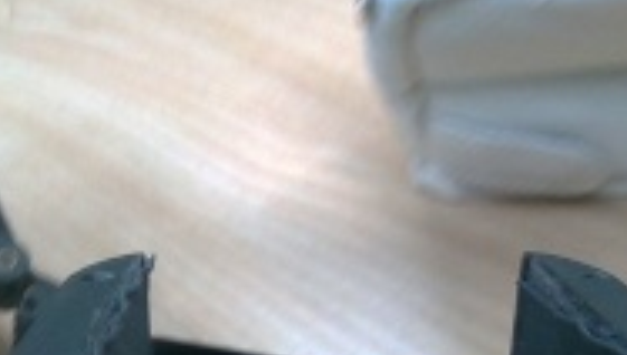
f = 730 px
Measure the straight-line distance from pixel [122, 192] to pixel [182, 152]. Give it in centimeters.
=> That's roughly 2.5 cm.
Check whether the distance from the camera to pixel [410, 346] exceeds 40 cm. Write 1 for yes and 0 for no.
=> 0
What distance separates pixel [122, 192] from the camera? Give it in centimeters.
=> Approximately 24.1 cm.
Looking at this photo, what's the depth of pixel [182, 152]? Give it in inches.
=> About 9.9 in.
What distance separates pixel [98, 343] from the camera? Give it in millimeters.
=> Pixel [98, 343] sits about 73 mm away.
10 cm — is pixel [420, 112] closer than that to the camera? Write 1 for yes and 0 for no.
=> 0
